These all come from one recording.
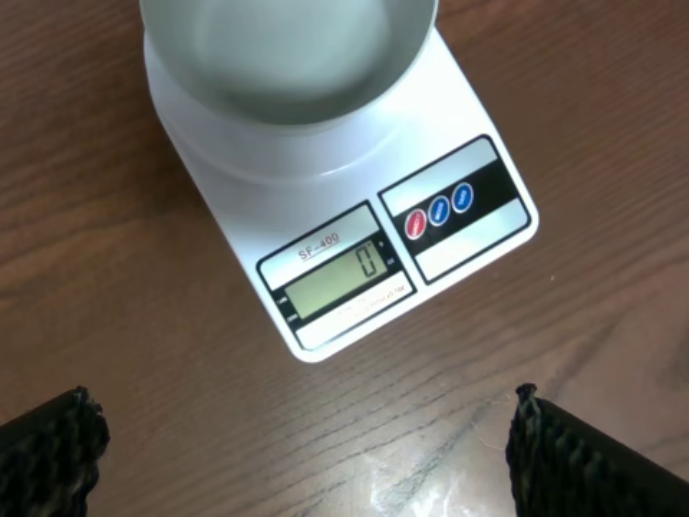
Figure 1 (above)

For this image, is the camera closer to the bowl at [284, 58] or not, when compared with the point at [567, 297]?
yes

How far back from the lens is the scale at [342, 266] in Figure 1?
24.4 centimeters

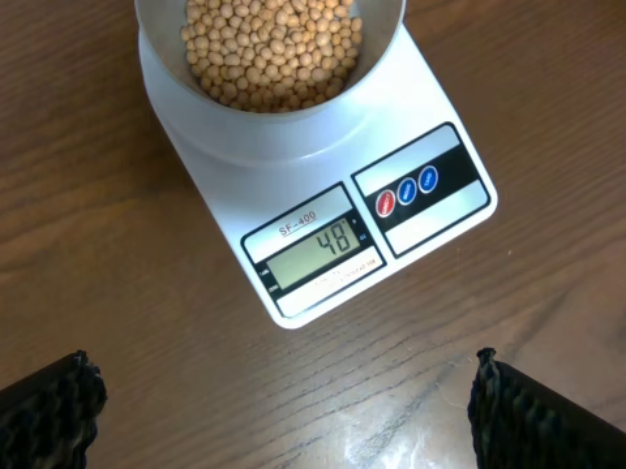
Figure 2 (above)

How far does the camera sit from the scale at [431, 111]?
25.0 centimeters

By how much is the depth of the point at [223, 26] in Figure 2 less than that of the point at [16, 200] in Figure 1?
3.4 centimeters

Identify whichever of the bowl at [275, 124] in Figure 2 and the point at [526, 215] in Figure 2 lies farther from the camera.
the point at [526, 215] in Figure 2

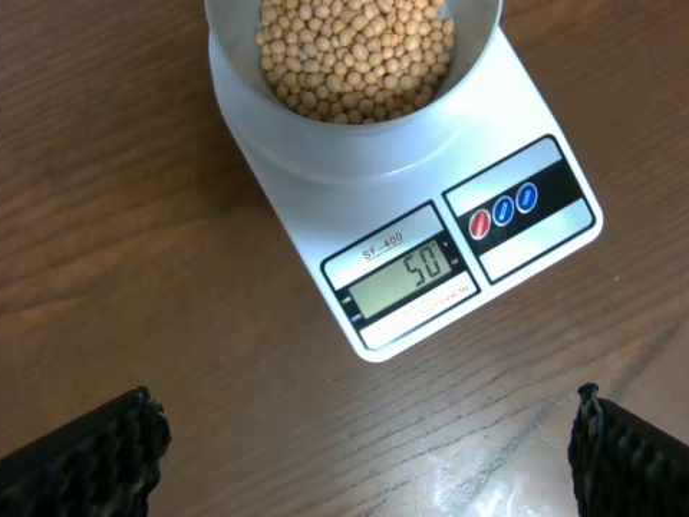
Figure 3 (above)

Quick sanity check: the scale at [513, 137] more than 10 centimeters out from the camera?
yes

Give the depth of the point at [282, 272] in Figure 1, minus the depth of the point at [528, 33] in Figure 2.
-4.1 centimeters

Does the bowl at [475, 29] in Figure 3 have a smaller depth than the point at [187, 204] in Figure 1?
yes

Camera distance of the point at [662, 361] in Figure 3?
25.0 centimeters

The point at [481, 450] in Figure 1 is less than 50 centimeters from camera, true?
yes

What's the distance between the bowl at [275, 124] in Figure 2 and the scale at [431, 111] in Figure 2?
9.6 centimeters

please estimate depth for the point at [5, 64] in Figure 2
25.6 centimeters

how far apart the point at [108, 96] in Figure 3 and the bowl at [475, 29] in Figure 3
20.8 centimeters

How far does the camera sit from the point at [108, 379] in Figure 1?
24.7 centimeters

